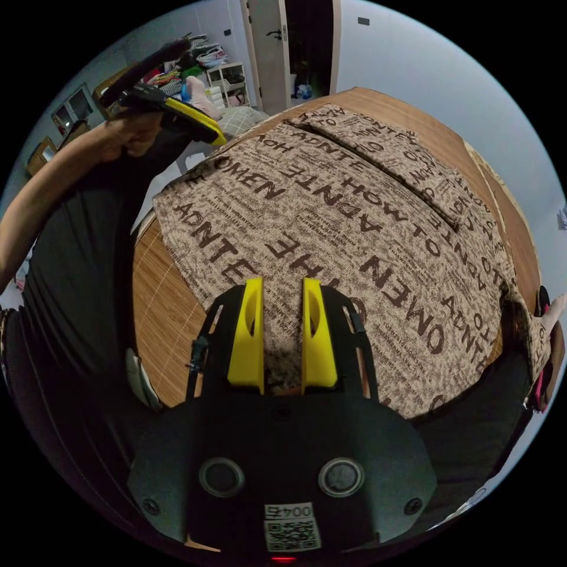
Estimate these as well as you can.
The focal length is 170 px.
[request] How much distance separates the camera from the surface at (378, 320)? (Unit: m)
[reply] 0.174 m or so.
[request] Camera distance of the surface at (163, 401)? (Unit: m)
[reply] Its depth is about 0.170 m.
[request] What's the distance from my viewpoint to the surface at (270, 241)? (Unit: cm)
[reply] Its depth is about 20.4 cm.
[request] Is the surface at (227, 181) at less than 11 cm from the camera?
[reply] No.
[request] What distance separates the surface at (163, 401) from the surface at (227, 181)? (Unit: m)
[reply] Looks like 0.363 m.
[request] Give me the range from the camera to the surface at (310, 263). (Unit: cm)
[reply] Depth: 19.5 cm.
